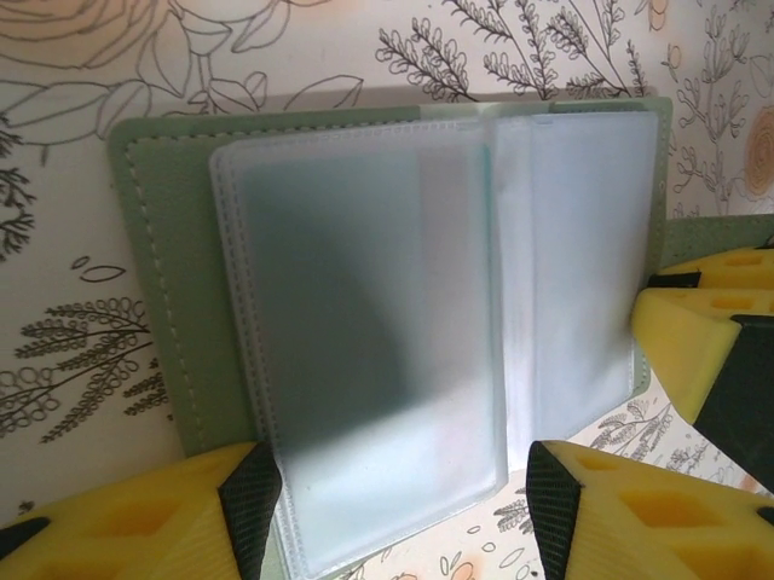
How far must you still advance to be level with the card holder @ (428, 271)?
~2.7 cm

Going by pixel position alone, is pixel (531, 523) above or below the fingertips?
Below

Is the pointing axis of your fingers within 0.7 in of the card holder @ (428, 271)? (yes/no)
No

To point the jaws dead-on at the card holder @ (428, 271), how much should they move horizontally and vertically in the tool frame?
0.6 cm right, 3.0 cm up

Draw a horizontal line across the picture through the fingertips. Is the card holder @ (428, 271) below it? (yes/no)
No

